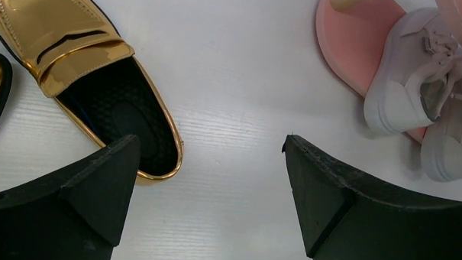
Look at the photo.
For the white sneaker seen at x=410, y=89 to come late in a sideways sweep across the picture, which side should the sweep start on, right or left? left
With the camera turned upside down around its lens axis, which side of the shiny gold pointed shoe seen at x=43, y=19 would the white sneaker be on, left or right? left
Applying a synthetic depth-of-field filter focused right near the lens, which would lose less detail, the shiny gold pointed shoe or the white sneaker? the shiny gold pointed shoe
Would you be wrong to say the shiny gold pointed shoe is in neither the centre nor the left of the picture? yes
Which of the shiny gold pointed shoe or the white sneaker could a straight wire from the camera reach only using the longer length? the white sneaker
